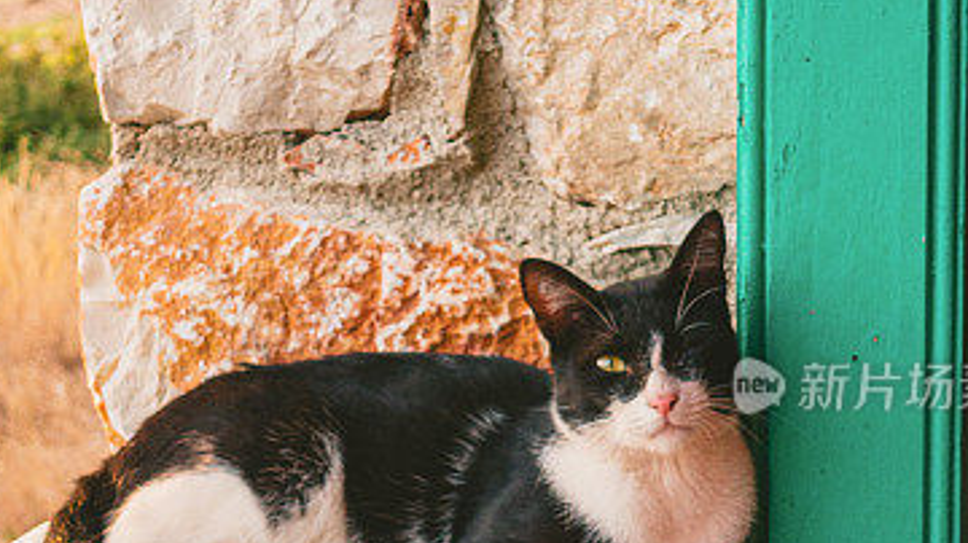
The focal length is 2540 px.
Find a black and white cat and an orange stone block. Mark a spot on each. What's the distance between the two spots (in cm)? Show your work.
Black and white cat: at (450, 487), depth ≈ 156.9 cm
Orange stone block: at (264, 288), depth ≈ 160.4 cm
Offset in the image plane ≈ 17.0 cm
Depth offset = 160.4 - 156.9 = 3.5 cm
Straight-line distance = √(offset in the image plane² + depth offset²) = √(17.0² + 3.5²) = 17.4 cm
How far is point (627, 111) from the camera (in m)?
1.495
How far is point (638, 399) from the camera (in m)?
1.443
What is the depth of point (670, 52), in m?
1.480
